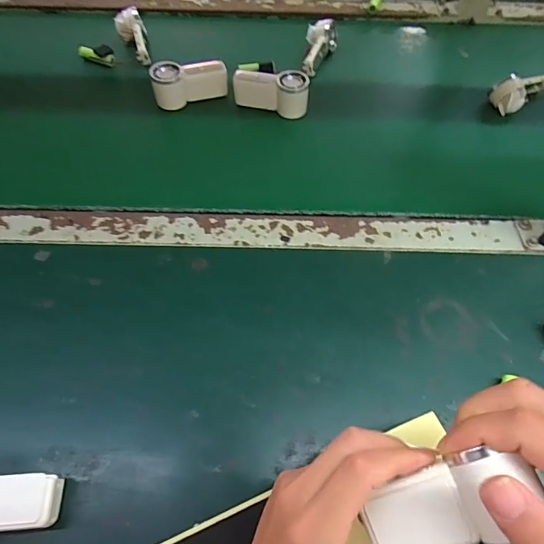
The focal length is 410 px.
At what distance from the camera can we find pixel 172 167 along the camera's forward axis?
586 millimetres

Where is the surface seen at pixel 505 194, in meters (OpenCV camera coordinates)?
(0.334, -0.111, 0.589)

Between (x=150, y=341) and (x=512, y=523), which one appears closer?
(x=512, y=523)

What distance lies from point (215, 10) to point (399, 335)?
597mm

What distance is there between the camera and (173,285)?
394mm

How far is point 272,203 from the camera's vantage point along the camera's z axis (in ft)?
2.15

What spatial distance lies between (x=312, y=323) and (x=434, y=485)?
178mm

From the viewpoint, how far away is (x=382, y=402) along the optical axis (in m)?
0.34

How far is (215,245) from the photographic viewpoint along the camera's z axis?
42.1 centimetres

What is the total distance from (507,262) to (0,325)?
484 mm

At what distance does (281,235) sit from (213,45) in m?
0.40

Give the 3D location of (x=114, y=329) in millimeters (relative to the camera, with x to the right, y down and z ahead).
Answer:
(-141, 52, 372)

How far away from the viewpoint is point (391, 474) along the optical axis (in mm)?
215

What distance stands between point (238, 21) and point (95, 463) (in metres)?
0.65

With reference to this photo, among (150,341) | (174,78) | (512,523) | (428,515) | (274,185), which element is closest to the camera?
(512,523)

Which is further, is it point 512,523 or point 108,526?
point 108,526

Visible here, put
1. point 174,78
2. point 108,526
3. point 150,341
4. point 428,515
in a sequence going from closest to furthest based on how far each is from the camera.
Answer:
point 428,515 → point 108,526 → point 150,341 → point 174,78

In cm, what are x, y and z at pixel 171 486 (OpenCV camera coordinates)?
(-7.5, 16.1, 30.9)

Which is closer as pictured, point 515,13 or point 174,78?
point 174,78

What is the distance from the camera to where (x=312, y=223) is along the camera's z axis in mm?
437

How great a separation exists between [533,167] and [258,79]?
0.39 meters

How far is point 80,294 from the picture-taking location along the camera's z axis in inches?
15.27

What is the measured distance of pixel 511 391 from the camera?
0.709 feet
